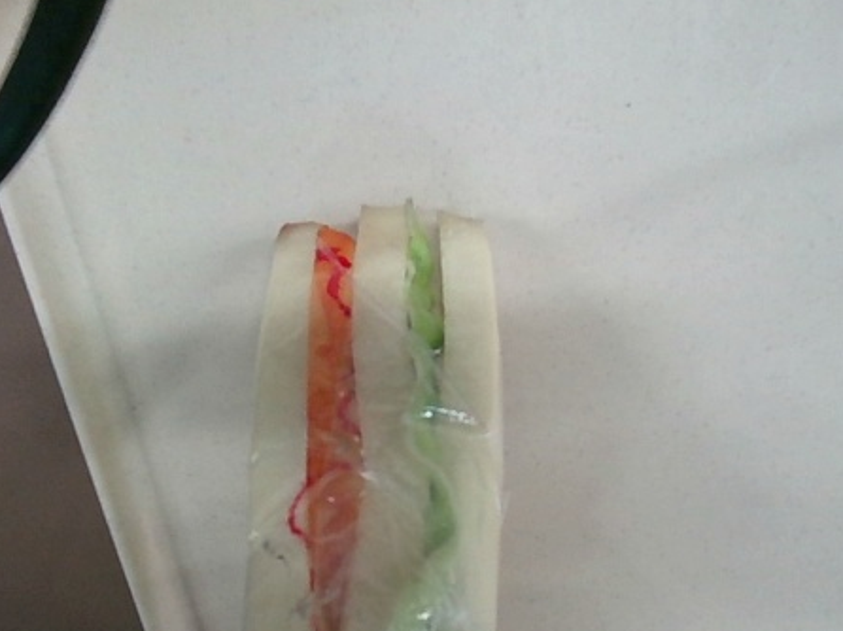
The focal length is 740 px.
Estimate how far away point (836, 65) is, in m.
0.169
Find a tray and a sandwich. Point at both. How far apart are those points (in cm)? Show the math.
Tray: at (747, 248), depth ≈ 18.3 cm
Sandwich: at (375, 531), depth ≈ 13.2 cm
Gap across the image ≈ 10.9 cm
Depth gap = 18.3 − 13.2 = 5.1 cm
Distance = √(gap across the image² + depth gap²) = √(10.9² + 5.1²) = 12.0 cm
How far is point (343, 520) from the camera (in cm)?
13.3
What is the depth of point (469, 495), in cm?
13.6
